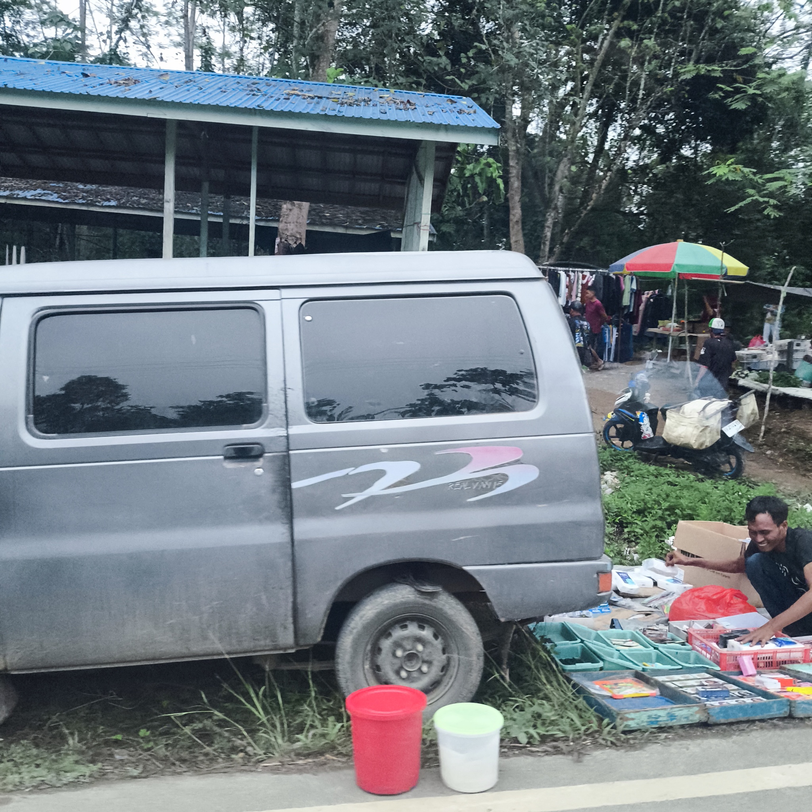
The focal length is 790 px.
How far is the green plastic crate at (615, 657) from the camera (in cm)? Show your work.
Endpoints: (584, 642), (639, 668)
Actual size ≈ 33.5 cm
Size in pixels = √((639 - 584)² + (668 - 642)²) = 61 px
Depth = focal length × actual size / size in pixels = 790 × 33.5 / 61 = 433.9 cm
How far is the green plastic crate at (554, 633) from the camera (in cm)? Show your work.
Endpoints: (528, 626), (579, 641)
Actual size ≈ 31.2 cm
Size in pixels = √((579 - 528)² + (641 - 626)²) = 53 px
Depth = focal length × actual size / size in pixels = 790 × 31.2 / 53 = 465.1 cm
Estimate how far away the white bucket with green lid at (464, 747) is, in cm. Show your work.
Endpoints: (468, 702), (468, 793)
Actual size ≈ 35.3 cm
Size in pixels = 793 - 702 = 91 px
Depth = focal length × actual size / size in pixels = 790 × 35.3 / 91 = 306.5 cm
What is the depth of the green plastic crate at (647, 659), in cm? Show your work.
Endpoints: (620, 651), (682, 667)
Actual size ≈ 35.4 cm
Size in pixels = √((682 - 620)² + (667 - 651)²) = 64 px
Depth = focal length × actual size / size in pixels = 790 × 35.4 / 64 = 437.0 cm
